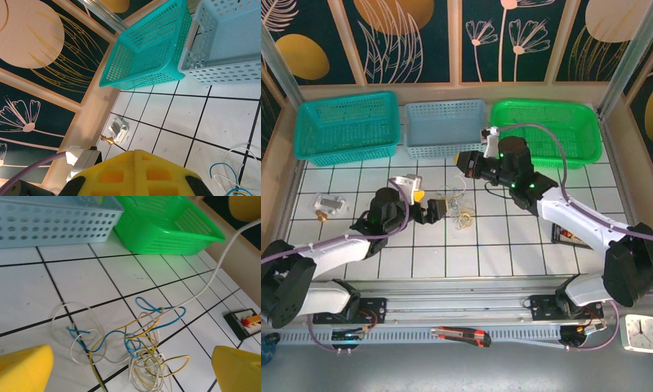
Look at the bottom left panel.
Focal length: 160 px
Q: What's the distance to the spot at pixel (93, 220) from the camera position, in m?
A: roughly 0.286 m
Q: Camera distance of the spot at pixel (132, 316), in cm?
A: roughly 27.4 cm
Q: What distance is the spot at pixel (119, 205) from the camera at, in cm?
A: roughly 31.1 cm
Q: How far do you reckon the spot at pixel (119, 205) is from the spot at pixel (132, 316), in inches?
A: roughly 8.5 in
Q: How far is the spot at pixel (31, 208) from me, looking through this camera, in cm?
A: roughly 20.7 cm
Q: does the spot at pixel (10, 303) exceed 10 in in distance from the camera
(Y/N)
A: N
